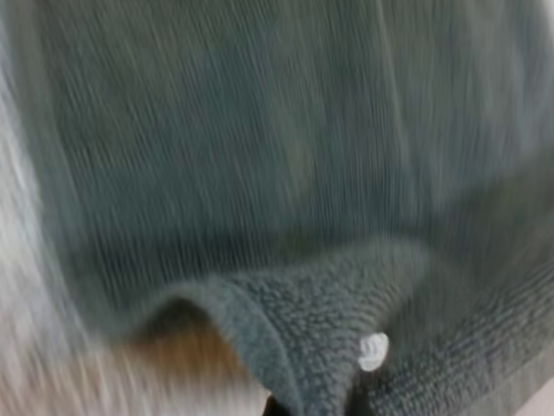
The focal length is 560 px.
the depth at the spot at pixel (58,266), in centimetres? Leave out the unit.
9.5

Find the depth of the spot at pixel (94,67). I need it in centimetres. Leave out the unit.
10.1

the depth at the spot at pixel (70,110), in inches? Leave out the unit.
3.9

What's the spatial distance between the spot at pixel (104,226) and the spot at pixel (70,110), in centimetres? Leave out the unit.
2.1

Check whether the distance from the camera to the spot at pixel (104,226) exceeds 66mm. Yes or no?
yes

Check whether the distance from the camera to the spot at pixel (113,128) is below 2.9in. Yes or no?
no

